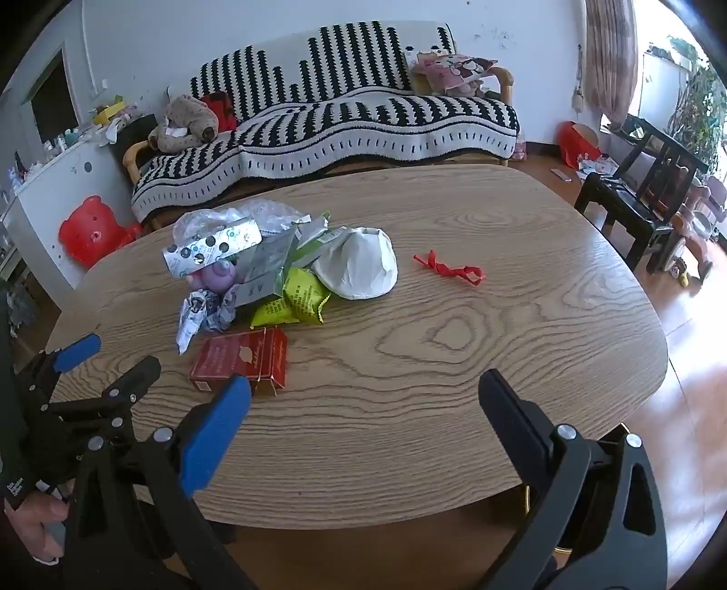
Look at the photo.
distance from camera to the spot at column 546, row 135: 149.6 centimetres
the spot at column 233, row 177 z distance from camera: 88.2 centimetres
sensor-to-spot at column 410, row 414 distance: 20.9 centimetres
